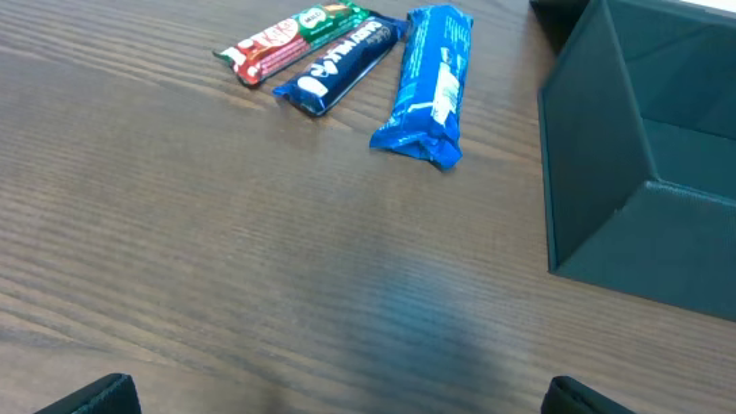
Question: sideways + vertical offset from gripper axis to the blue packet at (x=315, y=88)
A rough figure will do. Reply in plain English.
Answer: 0.01 m left and 0.04 m up to line up with the blue packet at (x=315, y=88).

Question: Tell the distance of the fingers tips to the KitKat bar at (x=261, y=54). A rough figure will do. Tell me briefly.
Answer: Estimated at 0.27 m.

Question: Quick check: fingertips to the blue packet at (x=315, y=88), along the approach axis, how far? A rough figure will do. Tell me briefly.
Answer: Around 0.23 m to go.

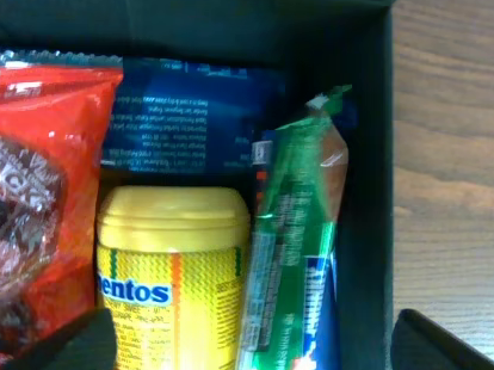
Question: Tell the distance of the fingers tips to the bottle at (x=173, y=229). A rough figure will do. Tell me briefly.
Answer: Estimated at 0.05 m.

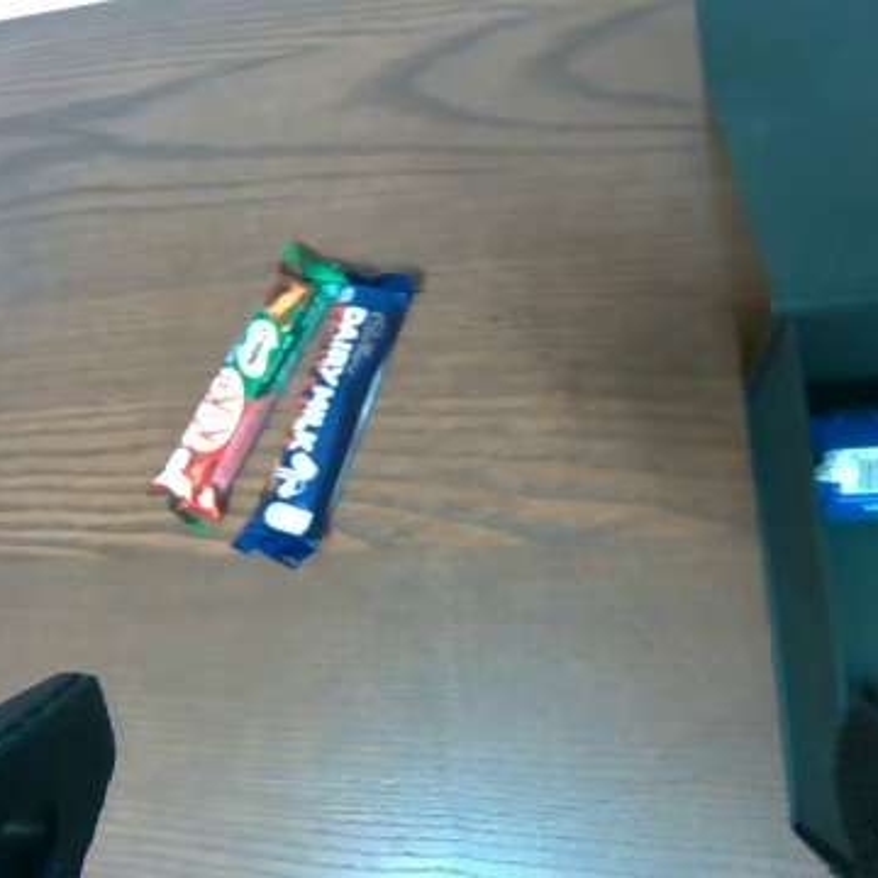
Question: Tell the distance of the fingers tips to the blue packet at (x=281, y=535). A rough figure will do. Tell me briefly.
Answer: Estimated at 0.27 m.

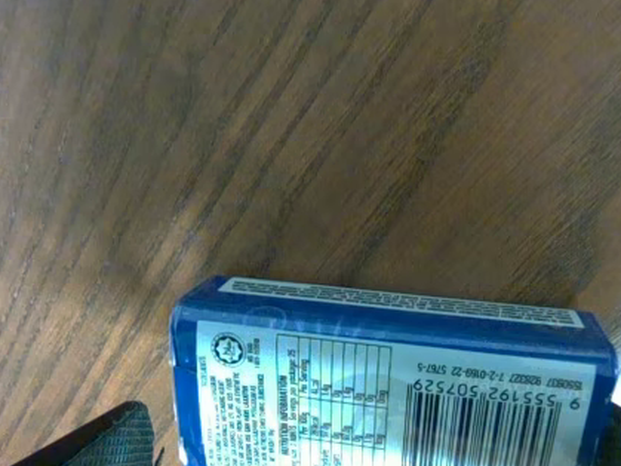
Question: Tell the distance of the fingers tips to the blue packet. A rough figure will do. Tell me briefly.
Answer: Estimated at 0.02 m.

